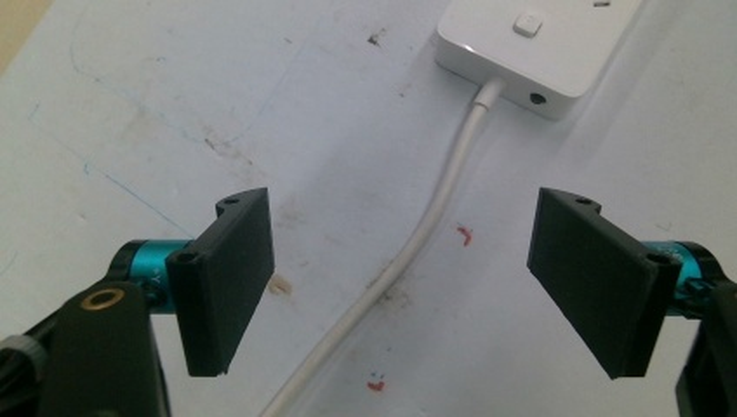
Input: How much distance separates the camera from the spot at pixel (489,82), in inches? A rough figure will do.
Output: 8 in
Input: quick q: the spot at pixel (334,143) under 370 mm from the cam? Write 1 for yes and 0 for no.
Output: 1
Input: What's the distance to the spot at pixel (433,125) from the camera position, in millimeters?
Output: 226 mm
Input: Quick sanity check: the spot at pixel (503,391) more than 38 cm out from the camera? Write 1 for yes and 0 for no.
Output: 0
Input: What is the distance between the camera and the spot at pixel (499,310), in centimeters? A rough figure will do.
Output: 20 cm
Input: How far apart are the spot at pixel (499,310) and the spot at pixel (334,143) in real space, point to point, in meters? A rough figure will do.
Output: 0.14 m
